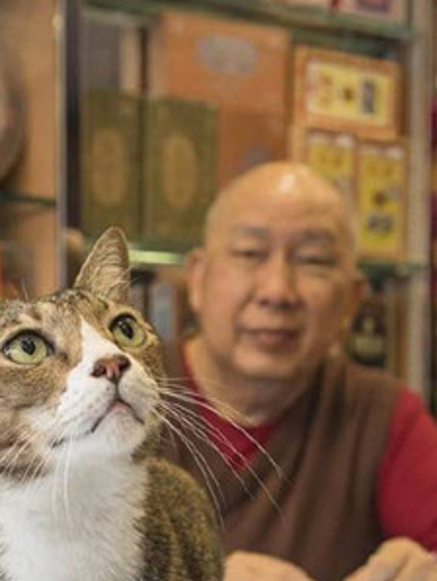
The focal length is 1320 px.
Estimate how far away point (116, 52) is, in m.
2.455
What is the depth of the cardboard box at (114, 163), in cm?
231.2
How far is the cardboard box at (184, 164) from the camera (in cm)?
238.5
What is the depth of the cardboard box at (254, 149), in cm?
245.3
